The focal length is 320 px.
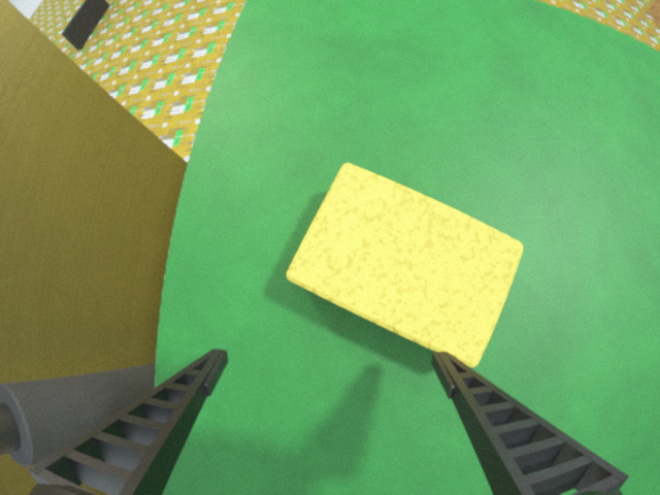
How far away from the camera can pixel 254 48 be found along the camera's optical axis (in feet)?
0.752

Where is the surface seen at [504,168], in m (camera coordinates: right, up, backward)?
(0.114, 0.051, -0.184)

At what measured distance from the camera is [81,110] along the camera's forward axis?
0.401 meters

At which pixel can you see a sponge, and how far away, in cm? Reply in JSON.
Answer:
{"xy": [407, 263], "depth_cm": 14.8}

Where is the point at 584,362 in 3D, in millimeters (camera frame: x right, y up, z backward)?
(164, -74, -153)

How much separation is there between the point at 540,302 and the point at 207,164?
0.237 meters

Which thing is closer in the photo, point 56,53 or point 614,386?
point 614,386

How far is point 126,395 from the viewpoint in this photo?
12.95 inches

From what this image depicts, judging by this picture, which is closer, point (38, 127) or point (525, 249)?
point (525, 249)

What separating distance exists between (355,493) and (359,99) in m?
0.257

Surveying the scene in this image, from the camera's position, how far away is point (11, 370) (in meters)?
0.285

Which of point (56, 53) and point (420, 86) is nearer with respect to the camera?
point (420, 86)

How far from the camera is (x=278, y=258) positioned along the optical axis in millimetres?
190

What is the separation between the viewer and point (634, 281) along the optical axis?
15.6cm

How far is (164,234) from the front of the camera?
2.315ft

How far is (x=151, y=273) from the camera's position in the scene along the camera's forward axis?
66.2 centimetres

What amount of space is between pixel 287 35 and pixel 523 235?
9.32 inches

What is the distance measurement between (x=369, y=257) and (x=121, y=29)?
2405mm
